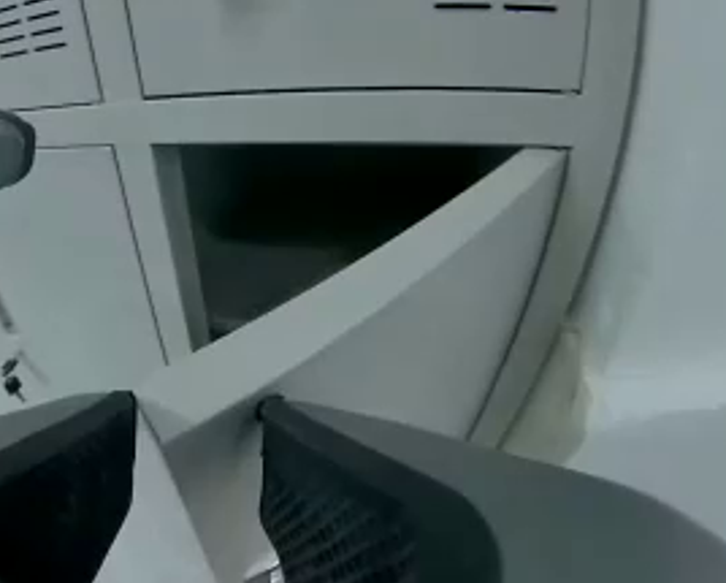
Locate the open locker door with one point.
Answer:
(423,283)

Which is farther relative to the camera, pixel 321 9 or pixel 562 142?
pixel 562 142

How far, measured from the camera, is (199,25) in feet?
0.600

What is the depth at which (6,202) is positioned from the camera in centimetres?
25.6

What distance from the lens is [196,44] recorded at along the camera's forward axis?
190 mm

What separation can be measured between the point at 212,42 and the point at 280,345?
0.584 ft

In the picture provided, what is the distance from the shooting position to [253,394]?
0.109 metres

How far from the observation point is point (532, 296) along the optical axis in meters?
0.302

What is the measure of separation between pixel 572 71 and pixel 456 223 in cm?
12.7

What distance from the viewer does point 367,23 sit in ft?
0.624

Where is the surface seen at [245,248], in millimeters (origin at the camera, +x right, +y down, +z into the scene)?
(-144, -52, 499)

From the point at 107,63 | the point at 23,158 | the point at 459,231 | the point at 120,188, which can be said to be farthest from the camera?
the point at 120,188

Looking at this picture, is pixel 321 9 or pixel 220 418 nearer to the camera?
pixel 220 418

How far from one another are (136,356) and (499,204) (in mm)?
353

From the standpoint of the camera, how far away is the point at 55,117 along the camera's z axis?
21.0cm

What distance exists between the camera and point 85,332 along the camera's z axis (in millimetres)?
355

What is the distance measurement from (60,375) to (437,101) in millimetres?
496

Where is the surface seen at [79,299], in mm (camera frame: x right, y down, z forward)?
(-259, 19, 326)
